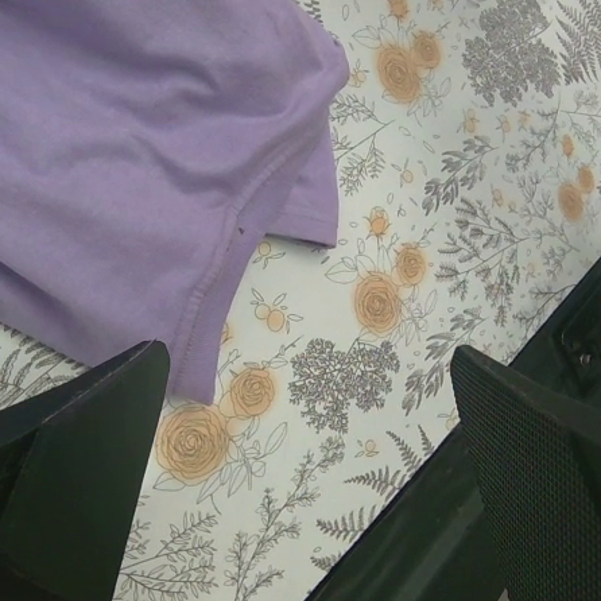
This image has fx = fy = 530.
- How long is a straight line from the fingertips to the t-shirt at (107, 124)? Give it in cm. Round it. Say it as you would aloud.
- Sixteen centimetres.
